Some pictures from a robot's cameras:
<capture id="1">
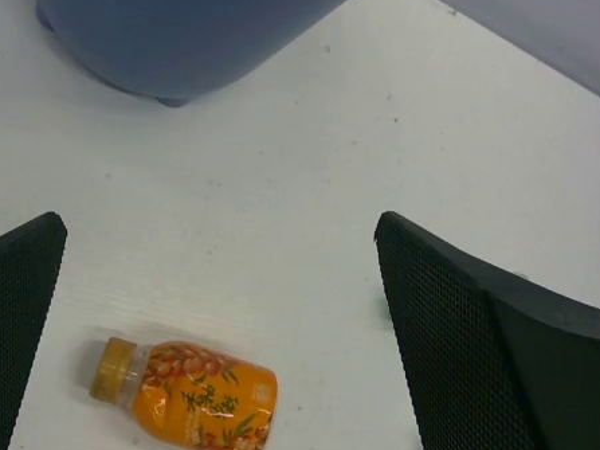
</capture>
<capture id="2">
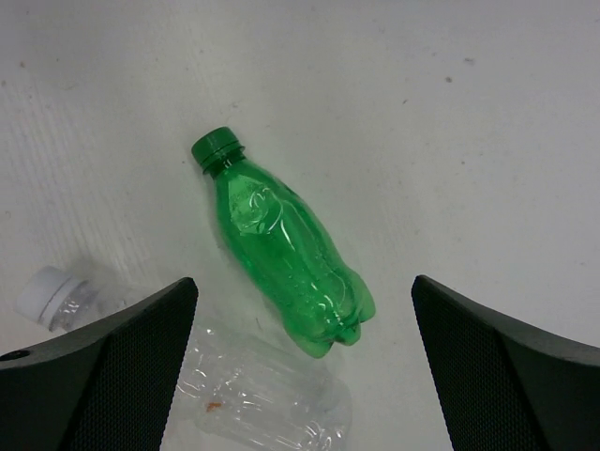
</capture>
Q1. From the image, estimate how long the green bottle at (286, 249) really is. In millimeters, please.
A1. 167 millimeters.

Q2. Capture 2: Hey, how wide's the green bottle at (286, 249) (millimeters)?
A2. 58 millimeters.

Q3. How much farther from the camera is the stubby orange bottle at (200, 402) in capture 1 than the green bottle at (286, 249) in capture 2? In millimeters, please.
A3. 97 millimeters.

